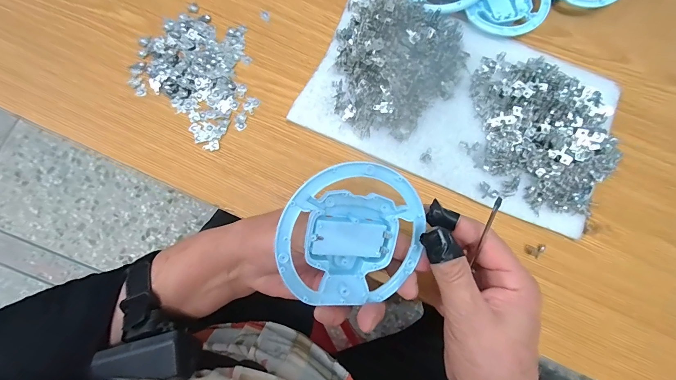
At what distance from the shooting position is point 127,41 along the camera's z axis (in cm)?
35.0

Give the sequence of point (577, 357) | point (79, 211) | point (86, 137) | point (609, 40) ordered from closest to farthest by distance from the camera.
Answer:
point (577, 357) < point (86, 137) < point (609, 40) < point (79, 211)

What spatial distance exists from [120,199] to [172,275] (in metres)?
1.016

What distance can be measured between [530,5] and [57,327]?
54.9cm

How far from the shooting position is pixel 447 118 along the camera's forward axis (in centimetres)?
32.2

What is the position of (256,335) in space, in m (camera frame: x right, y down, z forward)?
(-0.089, 0.160, 0.347)

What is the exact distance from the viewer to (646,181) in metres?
0.341

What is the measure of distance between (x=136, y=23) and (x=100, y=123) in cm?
11.9

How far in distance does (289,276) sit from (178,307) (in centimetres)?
11.7

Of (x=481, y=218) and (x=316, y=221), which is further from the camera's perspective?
(x=481, y=218)

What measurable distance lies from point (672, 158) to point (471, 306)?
327 mm

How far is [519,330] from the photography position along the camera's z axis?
196mm

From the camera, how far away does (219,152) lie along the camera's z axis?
12.44 inches

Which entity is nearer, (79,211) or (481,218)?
(481,218)

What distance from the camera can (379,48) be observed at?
0.319m

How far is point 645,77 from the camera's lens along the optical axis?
358 mm

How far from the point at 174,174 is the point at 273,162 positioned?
9.7 cm

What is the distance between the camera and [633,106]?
13.92 inches

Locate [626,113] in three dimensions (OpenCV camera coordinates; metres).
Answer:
(0.322, -0.085, 0.354)

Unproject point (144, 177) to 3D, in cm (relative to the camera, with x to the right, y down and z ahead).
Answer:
(-65.0, -4.1, 106.5)

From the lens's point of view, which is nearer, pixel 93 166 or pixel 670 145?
pixel 670 145

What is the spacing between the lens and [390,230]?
0.746 feet

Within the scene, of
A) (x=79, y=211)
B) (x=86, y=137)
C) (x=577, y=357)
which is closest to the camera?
(x=577, y=357)
